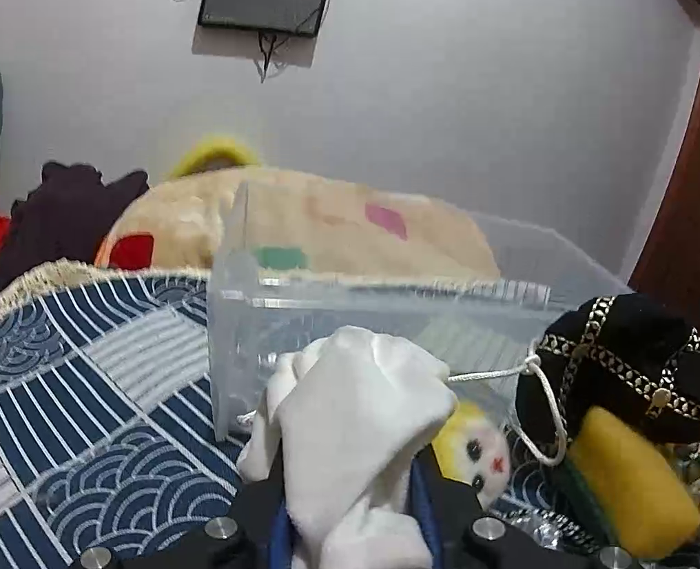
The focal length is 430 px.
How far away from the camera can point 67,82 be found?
1125 millimetres

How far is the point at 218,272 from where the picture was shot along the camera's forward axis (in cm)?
15.4

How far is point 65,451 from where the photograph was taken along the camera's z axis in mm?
149

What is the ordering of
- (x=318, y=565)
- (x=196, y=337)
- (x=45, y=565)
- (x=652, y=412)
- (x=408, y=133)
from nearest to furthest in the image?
(x=318, y=565) < (x=45, y=565) < (x=652, y=412) < (x=196, y=337) < (x=408, y=133)

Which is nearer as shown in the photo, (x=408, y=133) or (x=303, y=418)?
(x=303, y=418)

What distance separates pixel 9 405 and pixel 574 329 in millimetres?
273

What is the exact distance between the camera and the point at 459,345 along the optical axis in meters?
0.174

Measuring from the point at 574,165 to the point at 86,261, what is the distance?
1.895 m

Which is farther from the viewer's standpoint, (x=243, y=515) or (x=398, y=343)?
(x=398, y=343)

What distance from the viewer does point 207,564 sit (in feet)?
0.201

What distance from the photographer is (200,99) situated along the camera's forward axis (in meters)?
1.297

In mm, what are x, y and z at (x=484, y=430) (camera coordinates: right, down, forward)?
(53, 56, 154)

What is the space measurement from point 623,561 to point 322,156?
1.538 meters

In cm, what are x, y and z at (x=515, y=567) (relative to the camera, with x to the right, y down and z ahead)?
(3.0, 4.9, 5.9)

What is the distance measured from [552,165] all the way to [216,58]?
4.664 feet

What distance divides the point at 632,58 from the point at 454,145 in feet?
3.533

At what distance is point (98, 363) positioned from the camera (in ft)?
0.672

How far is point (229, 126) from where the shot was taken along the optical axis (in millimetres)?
1368

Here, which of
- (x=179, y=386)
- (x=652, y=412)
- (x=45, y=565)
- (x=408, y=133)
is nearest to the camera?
(x=45, y=565)

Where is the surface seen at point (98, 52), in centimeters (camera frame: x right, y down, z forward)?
(-85.3, -83.3, 111.0)

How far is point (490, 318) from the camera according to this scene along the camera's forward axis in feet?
0.556

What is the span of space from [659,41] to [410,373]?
93.78 inches

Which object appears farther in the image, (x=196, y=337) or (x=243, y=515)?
(x=196, y=337)
